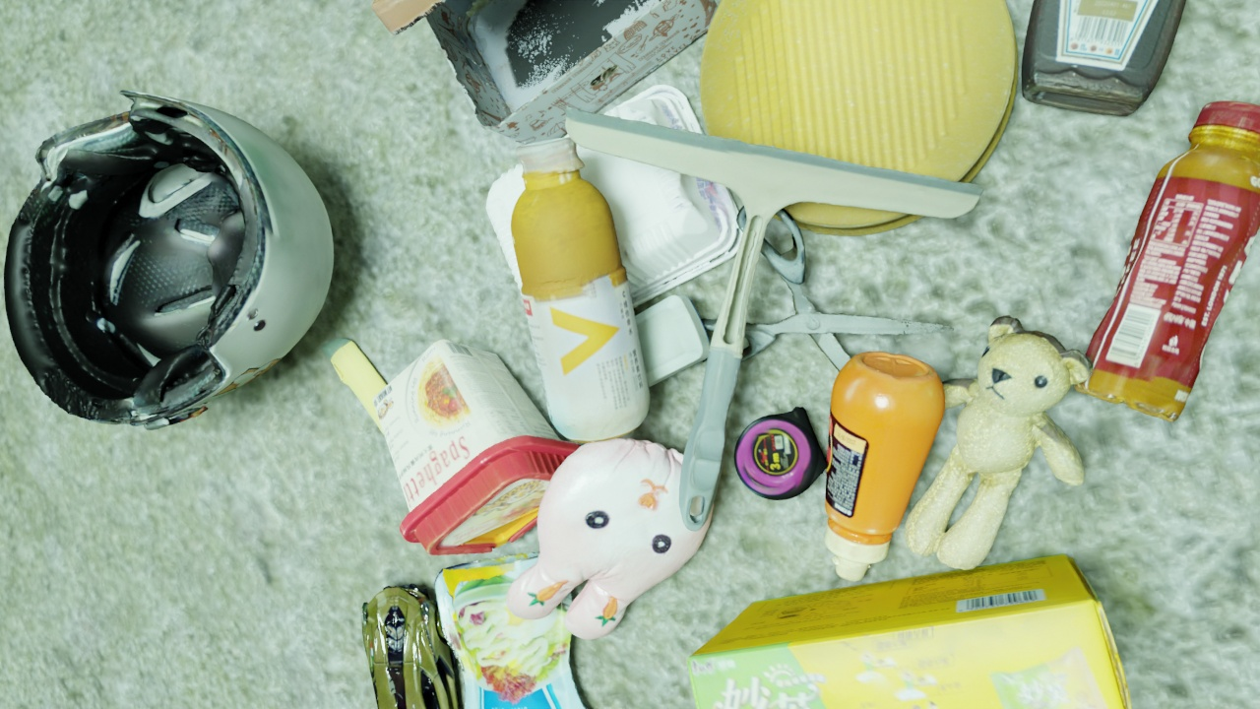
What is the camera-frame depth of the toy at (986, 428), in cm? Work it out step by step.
Opposite edges: (1020, 322), (951, 568)
Actual span across the line of sight ≈ 15.4 cm
Span in the image = √((1020 - 951)² + (568 - 322)²) = 255 px
Focal length ≈ 900 px
Depth = focal length × actual span / span in the image = 900 × 15.4 / 255 = 54.4 cm
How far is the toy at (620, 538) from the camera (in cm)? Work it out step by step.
Opposite edges: (651, 442), (579, 638)
Actual span across the line of sight ≈ 14.3 cm
Span in the image = √((651 - 579)² + (638 - 442)²) = 209 px
Depth = focal length × actual span / span in the image = 900 × 14.3 / 209 = 61.6 cm
